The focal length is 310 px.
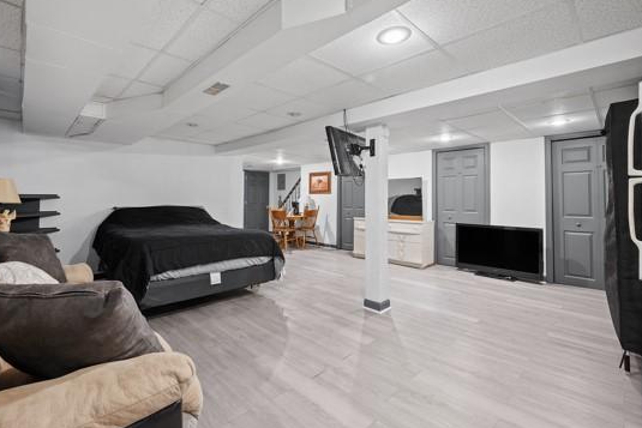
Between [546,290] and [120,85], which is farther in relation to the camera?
[546,290]

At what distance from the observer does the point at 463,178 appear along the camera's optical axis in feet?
18.7

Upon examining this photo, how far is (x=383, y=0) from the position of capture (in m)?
1.45

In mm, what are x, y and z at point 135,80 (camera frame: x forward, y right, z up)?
(2809, -1721, 1230)

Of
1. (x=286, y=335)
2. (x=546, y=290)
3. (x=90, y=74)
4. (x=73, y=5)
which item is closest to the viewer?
(x=73, y=5)

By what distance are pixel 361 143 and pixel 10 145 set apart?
181 inches

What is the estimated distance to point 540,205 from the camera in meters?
4.91

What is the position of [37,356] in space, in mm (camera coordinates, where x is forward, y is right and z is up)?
(905, -849, -428)

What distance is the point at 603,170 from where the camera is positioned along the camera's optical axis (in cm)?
435

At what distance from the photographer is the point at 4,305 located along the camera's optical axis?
868 millimetres

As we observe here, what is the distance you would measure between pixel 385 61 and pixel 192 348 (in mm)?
2740

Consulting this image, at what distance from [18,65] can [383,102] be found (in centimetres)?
324

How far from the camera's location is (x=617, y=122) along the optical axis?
7.34ft

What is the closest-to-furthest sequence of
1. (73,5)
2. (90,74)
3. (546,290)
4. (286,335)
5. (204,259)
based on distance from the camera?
(73,5) → (90,74) → (286,335) → (204,259) → (546,290)

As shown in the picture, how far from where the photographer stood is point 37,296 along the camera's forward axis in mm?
872

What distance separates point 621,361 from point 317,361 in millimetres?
2180

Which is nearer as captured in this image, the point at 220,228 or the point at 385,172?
the point at 385,172

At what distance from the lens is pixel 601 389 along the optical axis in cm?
205

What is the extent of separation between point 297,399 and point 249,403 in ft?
0.92

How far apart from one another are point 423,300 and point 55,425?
363cm

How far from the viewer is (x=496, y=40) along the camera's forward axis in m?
2.16

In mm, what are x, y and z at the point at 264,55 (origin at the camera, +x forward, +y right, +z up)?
(1974, -363, 1013)

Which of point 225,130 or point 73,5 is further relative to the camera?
point 225,130
